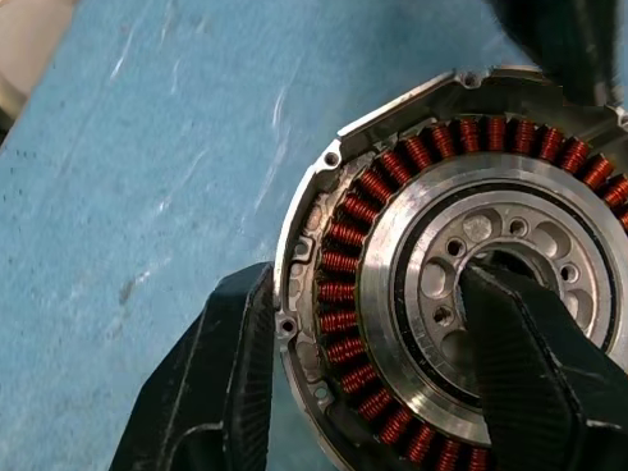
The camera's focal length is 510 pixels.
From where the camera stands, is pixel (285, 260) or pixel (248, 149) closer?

pixel (285, 260)

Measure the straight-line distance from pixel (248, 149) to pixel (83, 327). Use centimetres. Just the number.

6.9

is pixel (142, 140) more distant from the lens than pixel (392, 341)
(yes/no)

Yes.

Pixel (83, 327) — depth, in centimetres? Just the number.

14.1

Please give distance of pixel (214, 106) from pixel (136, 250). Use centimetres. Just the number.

4.9

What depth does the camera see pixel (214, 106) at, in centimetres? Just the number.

15.4

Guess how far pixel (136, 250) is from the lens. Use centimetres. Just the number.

14.5

